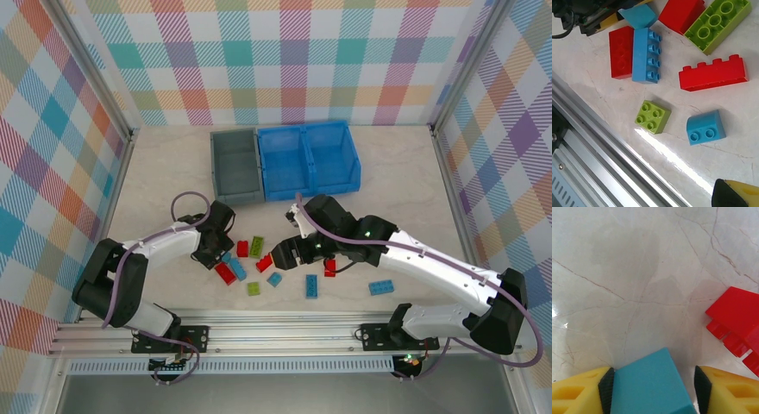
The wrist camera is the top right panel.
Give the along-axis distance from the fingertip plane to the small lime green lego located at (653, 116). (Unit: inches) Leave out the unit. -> 6.9
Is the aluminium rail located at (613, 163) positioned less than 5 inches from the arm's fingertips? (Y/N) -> N
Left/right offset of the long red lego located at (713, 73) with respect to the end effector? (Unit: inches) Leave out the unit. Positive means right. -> 3.4
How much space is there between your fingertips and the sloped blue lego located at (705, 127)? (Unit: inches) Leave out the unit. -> 6.6
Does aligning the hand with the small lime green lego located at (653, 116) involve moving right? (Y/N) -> Y
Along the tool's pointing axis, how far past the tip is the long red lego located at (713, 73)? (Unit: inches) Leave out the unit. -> 6.2
